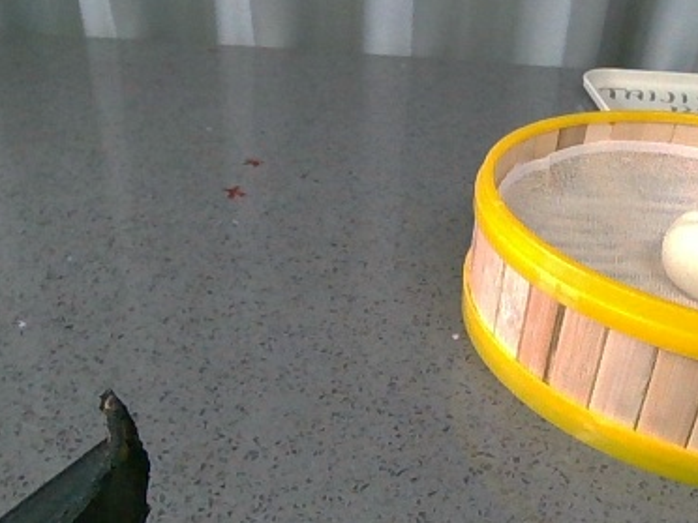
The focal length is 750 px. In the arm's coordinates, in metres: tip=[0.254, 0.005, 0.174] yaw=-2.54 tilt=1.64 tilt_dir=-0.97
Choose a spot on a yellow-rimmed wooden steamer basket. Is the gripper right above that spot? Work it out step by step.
Yellow-rimmed wooden steamer basket: pixel (680, 388)
Spot straight below the gripper: below the picture
Gap right in the picture ≈ 0.092 m
Gap up in the picture ≈ 0.129 m
Picture right, in the arm's axes = (cos(yaw), sin(yaw)) = (cos(-2.54), sin(-2.54)) = (-0.824, -0.566)
Picture up, in the arm's axes = (-sin(yaw), cos(yaw)) = (0.566, -0.824)
Move = gap right · picture right + gap up · picture up = 0.092 · (-0.824, -0.566) + 0.129 · (0.566, -0.824) = (-0.003, -0.158) m
Goal = tip + move = (0.254, 0.005) + (-0.003, -0.158) = (0.251, -0.153) m
Distance to move = √((-0.003)² + (-0.158)²) = 0.158 m
Lined up (within 0.02 m)? 0.158 ≥ 0.02, so no
